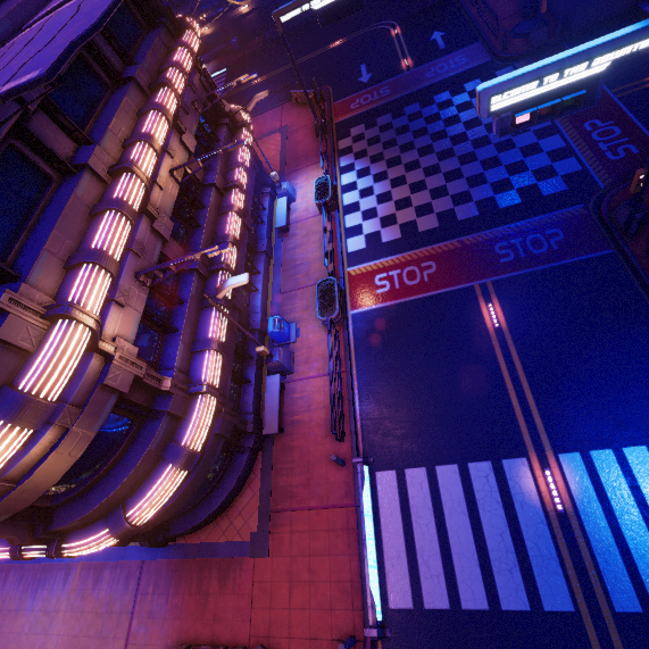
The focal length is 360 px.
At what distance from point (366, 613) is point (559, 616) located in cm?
514

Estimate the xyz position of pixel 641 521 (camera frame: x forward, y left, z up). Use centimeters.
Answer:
(1003, -851, -527)

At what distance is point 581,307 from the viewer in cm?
1328

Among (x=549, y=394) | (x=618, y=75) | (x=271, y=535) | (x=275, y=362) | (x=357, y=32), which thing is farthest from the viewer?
(x=357, y=32)

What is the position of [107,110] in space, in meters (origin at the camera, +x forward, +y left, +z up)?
(11.39, 6.96, 6.86)

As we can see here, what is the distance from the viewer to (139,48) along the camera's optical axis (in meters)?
13.9

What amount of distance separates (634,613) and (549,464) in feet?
11.9

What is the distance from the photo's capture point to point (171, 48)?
1478 cm

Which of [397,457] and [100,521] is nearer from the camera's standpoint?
[100,521]

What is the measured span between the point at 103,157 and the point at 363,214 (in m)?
12.8

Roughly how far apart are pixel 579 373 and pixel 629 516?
419cm

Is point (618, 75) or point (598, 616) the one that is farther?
point (618, 75)

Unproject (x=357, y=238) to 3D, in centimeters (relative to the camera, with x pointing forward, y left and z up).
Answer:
(1906, -172, 456)

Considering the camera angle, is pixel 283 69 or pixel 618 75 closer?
pixel 618 75

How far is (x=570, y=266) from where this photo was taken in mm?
14169

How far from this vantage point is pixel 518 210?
16.3 meters

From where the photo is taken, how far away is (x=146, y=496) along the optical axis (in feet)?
33.7

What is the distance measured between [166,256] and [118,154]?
11.3 feet

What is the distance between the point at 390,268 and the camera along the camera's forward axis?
1727 centimetres

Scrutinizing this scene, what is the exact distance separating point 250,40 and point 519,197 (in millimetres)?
38898

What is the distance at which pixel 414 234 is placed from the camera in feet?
58.3

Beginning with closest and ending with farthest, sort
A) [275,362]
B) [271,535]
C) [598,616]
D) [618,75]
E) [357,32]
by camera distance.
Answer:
[598,616], [271,535], [275,362], [618,75], [357,32]

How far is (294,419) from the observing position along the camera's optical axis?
15.0m
